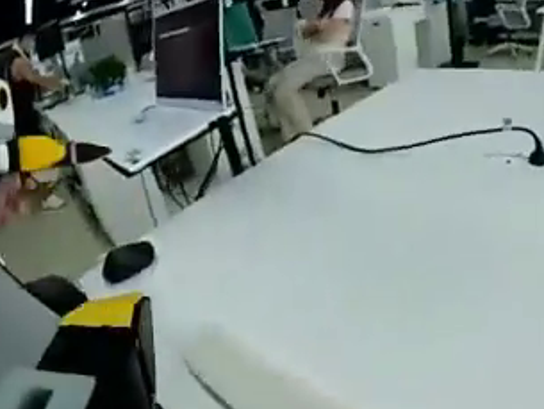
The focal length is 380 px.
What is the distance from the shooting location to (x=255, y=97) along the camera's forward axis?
324.1 cm

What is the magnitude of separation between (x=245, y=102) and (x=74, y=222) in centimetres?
172.9

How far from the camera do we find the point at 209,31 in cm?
75.6

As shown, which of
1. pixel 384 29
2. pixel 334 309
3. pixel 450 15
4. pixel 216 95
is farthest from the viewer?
pixel 450 15

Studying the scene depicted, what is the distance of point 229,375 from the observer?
1.216 feet

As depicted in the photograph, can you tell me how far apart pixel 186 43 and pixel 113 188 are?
1.54 meters

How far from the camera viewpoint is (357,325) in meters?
0.38

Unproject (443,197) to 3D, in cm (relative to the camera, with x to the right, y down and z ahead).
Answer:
(25.2, -0.6, 52.1)

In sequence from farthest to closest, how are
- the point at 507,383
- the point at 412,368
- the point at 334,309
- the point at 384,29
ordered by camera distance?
the point at 384,29, the point at 334,309, the point at 412,368, the point at 507,383

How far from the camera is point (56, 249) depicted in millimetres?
2471

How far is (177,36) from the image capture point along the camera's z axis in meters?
0.87

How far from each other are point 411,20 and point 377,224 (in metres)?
3.78

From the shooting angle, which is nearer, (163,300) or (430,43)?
(163,300)

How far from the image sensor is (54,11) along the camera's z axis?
13.228 feet

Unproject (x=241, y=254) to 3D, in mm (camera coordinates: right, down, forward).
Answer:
(-46, 74, 555)

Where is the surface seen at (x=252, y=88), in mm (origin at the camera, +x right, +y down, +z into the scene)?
(-192, -1003, 3210)

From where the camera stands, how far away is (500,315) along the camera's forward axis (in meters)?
0.32

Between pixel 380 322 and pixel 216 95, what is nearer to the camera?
pixel 380 322

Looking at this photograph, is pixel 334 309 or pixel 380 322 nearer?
pixel 380 322

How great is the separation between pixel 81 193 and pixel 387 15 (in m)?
3.43

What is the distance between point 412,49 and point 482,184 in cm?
364.0

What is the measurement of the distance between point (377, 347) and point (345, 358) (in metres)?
0.03

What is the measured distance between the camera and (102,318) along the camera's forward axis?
0.325ft
